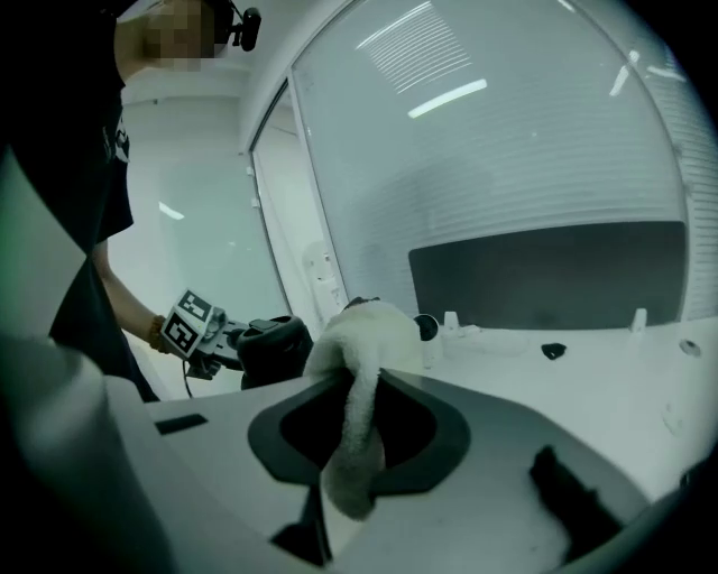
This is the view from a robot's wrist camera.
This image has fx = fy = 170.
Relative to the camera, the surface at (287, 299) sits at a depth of 157 centimeters.
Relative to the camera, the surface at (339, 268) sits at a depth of 80 centimeters.
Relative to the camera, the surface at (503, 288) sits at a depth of 35 centimeters.
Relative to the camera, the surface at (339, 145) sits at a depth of 57 centimeters.
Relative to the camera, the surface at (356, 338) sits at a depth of 10 centimeters.
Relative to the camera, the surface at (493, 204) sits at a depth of 33 centimeters.
